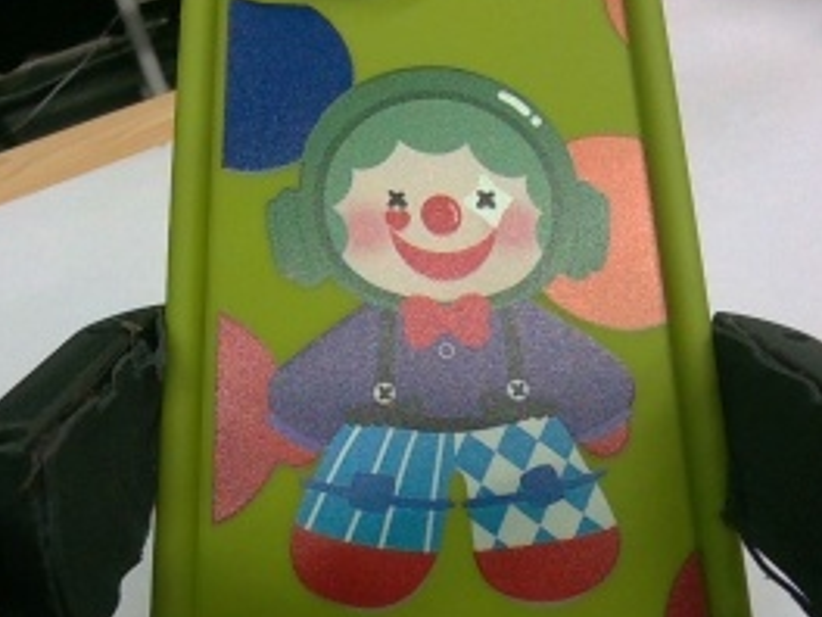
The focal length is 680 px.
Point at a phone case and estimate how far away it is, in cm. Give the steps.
Location: (443, 537)
Endpoints: (169, 327), (708, 327)
Apparent size = 708 - 169 = 539 px
Actual size ≈ 6.7 cm
Depth = focal length · actual size / apparent size = 680 · 6.7 / 539 = 8.5 cm
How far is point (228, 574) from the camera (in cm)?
7.8
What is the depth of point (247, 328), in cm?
8.5
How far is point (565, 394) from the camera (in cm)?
8.4
